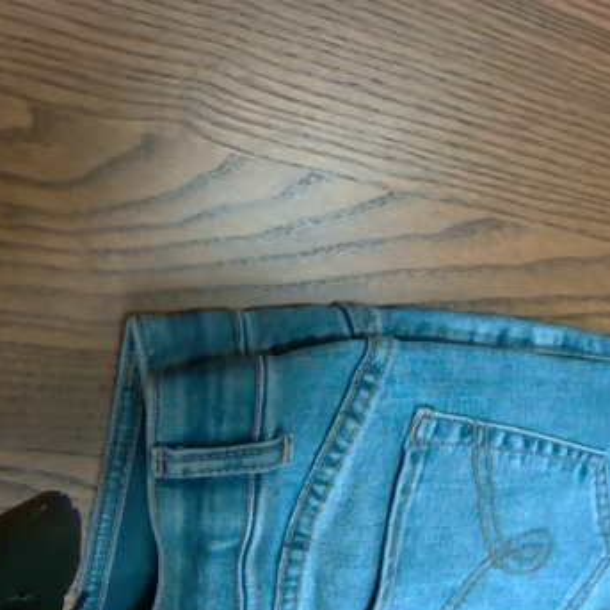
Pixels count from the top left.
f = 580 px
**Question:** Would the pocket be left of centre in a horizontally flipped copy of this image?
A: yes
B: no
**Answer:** A

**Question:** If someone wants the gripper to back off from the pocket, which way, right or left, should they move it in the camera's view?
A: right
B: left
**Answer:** B

